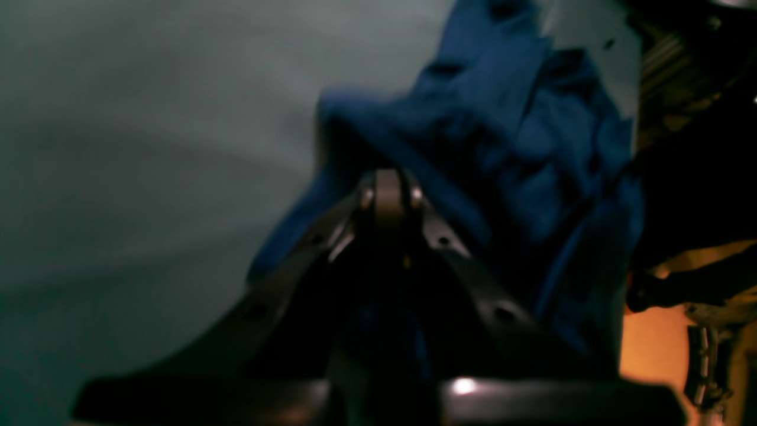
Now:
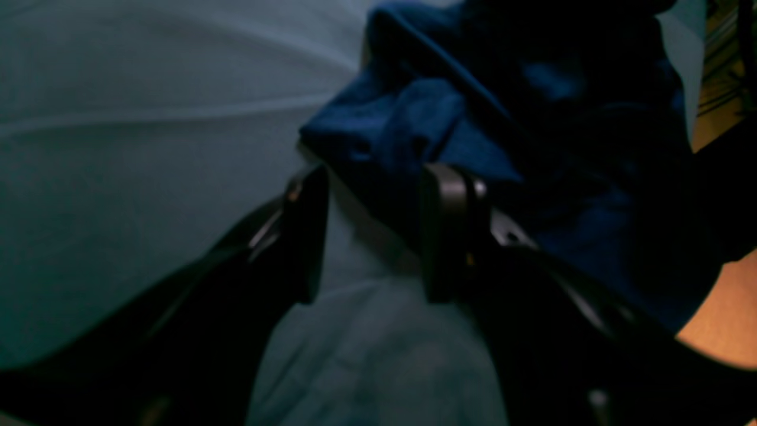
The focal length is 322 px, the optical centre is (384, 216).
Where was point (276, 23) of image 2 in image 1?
[201, 108]
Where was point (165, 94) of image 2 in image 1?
[43, 240]
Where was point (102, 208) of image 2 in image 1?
out of view
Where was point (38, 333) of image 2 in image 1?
out of view
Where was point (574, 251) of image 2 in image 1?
hidden
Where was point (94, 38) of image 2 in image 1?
out of view
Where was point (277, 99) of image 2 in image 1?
[213, 224]
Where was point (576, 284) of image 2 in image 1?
on the gripper
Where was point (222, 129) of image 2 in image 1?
[138, 283]
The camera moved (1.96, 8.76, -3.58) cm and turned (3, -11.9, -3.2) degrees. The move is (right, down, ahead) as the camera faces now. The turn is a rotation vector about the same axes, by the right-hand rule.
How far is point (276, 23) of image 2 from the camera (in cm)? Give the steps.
In image 1: (201, 108)
Lens distortion: small
With the camera's turn undone = (201, 108) rotated by (-3, 11.9, 3.2) degrees = (288, 128)
Disparity in y = 128 - 23 = 105 px
Pixels from centre = 128 - 216 = -88 px
Depth = (focal length * move down - pixels from centre * move ahead) / disparity = (322 * 8.76 - (-88) * (-3.58)) / 105 = (2820.72 - 315.04) / 105 = 2505.68 / 105 = 23.9 cm
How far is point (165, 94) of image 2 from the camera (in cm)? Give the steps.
In image 1: (43, 240)
Lens distortion: too large to triangulate
Estimated depth ~ 20.0 cm
